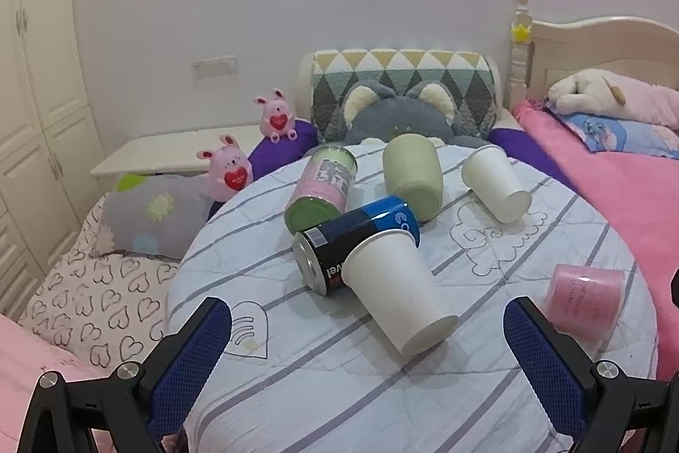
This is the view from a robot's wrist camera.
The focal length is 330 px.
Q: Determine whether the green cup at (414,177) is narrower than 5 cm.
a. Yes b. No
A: b. No
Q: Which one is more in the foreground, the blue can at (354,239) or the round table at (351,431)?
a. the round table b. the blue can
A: a. the round table
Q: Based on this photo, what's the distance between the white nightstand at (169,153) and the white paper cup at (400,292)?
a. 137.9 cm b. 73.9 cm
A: a. 137.9 cm
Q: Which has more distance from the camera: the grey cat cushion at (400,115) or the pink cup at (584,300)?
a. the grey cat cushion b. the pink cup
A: a. the grey cat cushion
